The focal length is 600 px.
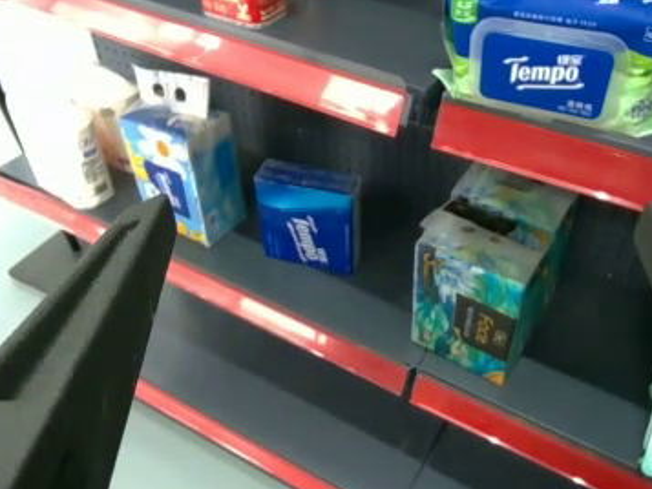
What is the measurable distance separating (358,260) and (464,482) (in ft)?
1.490

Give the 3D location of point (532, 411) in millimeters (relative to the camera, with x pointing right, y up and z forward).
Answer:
(250, -203, 712)

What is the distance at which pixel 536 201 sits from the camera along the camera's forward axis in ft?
2.270

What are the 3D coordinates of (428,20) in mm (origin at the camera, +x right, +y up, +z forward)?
(103, 225, 598)

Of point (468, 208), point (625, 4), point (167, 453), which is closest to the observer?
point (625, 4)

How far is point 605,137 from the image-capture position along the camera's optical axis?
1.432 feet

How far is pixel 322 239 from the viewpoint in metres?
0.877

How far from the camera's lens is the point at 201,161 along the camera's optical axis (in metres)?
0.900

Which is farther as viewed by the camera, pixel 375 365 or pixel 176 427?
pixel 176 427

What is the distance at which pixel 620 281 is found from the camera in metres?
0.850

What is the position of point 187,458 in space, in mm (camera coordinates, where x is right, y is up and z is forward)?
(-299, -464, 1312)

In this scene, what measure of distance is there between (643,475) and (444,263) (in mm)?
318

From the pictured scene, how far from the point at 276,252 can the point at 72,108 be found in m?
0.413

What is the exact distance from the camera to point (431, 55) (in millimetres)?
542

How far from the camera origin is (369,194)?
40.69 inches

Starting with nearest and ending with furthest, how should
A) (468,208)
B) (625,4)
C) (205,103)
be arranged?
(625,4), (468,208), (205,103)

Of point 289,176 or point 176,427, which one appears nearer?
point 289,176

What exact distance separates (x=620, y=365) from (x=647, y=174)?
415 millimetres

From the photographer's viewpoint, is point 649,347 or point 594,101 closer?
point 594,101

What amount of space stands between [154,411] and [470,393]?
2.933ft

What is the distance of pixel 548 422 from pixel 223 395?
0.707 metres

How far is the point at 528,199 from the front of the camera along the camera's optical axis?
2.274 ft

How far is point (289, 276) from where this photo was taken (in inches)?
36.30
